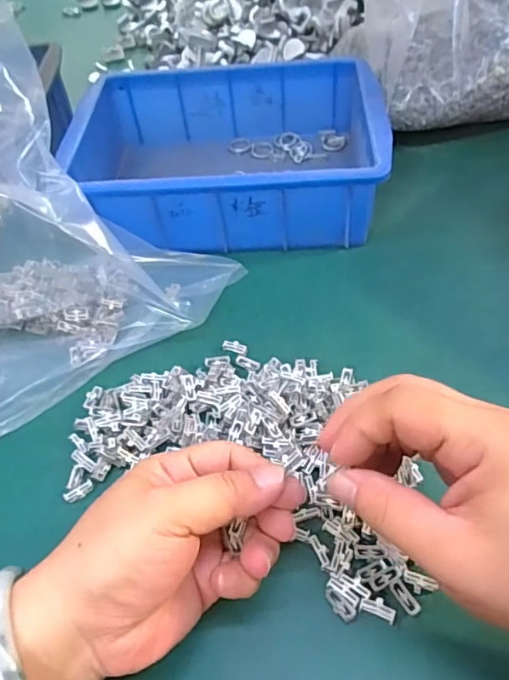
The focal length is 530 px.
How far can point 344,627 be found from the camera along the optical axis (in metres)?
0.250

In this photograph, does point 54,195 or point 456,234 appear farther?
point 456,234

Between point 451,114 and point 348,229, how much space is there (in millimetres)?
165

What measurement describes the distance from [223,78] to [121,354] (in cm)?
27.1

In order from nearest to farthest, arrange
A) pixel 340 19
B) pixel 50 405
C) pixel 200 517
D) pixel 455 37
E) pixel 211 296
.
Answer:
pixel 200 517
pixel 50 405
pixel 211 296
pixel 455 37
pixel 340 19

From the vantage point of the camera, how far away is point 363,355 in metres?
0.347

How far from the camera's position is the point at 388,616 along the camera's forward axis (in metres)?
0.250

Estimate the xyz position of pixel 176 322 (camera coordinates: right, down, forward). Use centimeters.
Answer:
(-5.3, -1.2, 36.3)

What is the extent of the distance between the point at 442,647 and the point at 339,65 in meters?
0.440

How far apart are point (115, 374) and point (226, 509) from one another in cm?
17.0

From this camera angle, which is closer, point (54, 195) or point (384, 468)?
point (384, 468)

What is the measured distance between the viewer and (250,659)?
244 millimetres

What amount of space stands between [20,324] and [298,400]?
0.210 meters

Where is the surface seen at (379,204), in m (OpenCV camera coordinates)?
(0.104, -0.113, 0.444)

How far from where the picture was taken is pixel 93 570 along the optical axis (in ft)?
0.653

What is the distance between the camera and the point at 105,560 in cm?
19.8

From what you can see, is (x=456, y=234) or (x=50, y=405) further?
(x=456, y=234)

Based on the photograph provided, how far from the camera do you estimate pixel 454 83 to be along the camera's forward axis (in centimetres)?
45.1

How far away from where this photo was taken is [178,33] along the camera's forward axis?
0.606 metres

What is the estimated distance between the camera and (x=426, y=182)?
18.00 inches

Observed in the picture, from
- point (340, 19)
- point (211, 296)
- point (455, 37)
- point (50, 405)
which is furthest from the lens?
point (340, 19)

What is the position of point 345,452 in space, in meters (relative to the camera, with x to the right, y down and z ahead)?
(0.037, 0.046, 0.216)

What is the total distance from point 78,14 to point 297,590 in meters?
0.790
